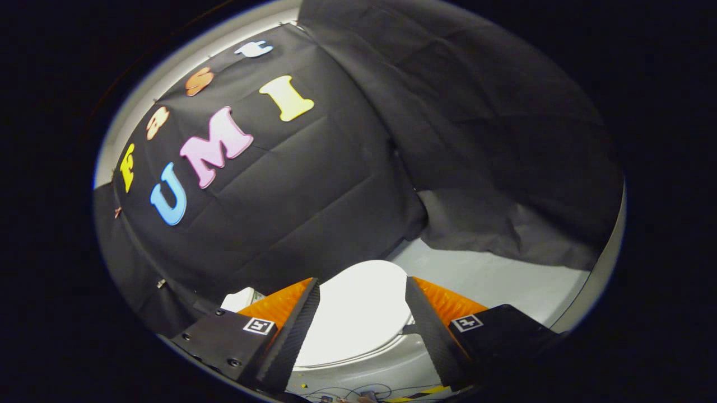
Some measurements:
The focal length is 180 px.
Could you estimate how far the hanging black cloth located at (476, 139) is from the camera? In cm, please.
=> 51 centimetres or so.
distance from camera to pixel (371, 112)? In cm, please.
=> Estimated at 74 centimetres.
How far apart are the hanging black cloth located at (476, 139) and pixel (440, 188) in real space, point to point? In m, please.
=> Around 0.33 metres, point to point.
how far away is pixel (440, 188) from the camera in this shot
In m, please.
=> Looks like 0.80 metres.
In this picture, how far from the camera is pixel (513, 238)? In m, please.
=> It's 0.54 metres away.
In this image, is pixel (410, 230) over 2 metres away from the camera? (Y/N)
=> N
